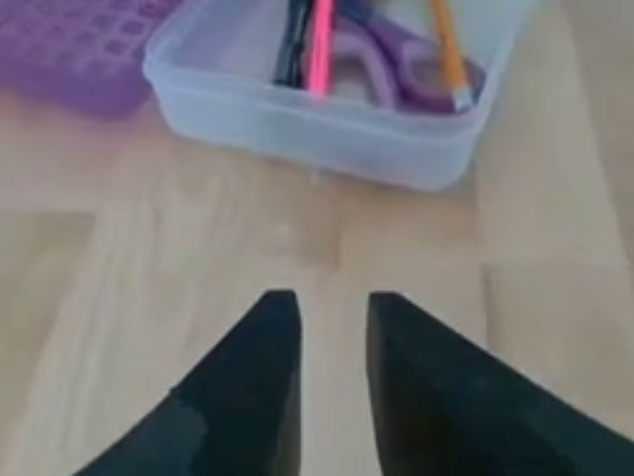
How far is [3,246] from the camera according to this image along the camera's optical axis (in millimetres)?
294

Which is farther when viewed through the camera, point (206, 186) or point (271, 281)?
point (206, 186)

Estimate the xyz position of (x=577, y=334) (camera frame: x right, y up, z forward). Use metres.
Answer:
(0.079, -0.029, 0.256)

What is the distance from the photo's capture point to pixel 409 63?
34.7 centimetres

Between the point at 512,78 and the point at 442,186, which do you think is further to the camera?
the point at 512,78

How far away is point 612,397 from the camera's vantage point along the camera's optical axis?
0.787 ft

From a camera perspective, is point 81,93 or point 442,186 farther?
point 81,93

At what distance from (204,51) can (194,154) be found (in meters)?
0.057

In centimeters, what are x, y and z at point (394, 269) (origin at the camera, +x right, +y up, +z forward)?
(2.6, -1.0, 27.8)

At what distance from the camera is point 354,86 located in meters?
0.344

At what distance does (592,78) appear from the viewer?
344mm

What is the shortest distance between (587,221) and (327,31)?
140mm

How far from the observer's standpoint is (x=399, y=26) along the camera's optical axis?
0.370m

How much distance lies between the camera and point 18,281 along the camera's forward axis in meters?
0.282

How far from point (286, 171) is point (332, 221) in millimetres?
33

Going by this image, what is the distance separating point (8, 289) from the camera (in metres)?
0.281

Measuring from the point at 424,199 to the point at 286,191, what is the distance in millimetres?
51
